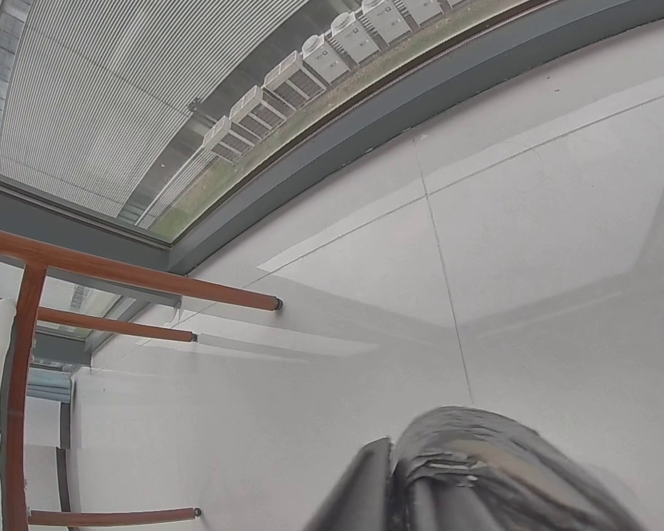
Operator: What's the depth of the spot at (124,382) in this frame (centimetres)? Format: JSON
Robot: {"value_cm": 117.9}
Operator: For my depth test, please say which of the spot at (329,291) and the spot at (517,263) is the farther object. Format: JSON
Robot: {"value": "spot at (329,291)"}
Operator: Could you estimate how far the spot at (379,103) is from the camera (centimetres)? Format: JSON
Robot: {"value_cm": 50.5}
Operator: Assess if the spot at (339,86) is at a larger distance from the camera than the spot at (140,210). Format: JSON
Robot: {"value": false}
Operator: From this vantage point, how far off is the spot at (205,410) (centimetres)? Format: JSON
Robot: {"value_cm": 70.5}
